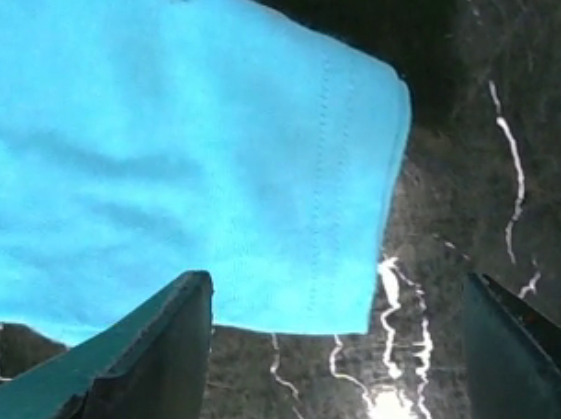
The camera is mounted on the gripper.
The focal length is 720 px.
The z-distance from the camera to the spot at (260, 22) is 164 mm.
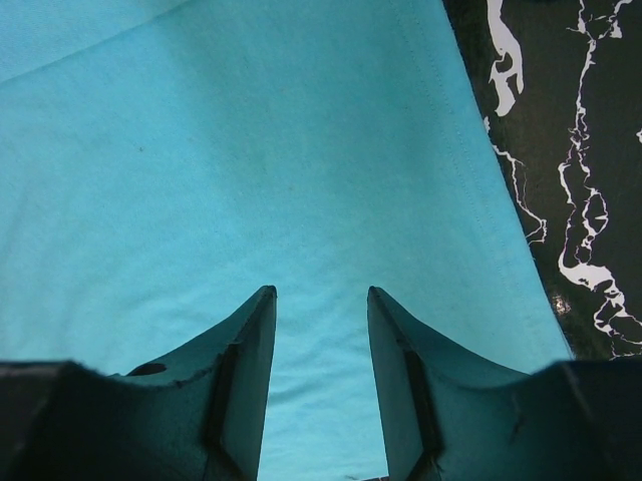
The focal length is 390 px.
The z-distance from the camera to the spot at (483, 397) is 45 mm.
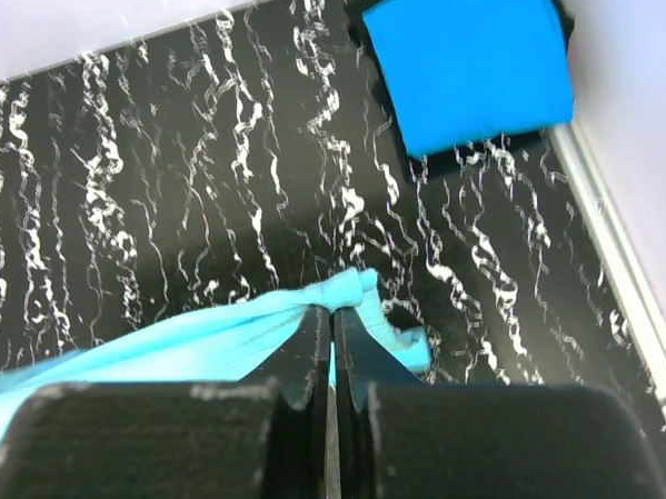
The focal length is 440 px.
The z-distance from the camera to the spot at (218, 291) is 551 mm.
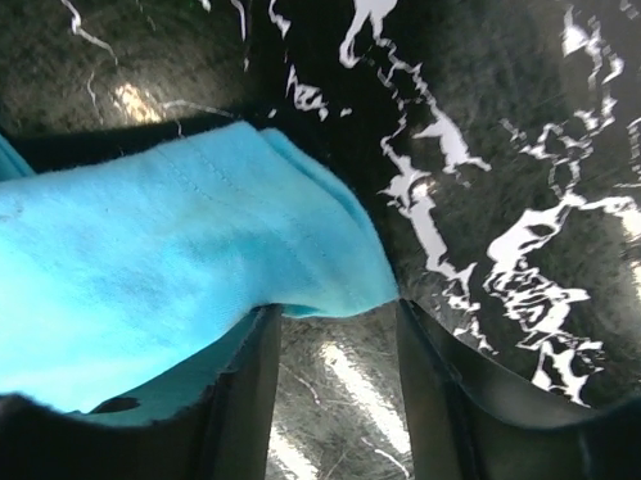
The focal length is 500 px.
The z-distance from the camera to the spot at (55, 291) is 134 mm.
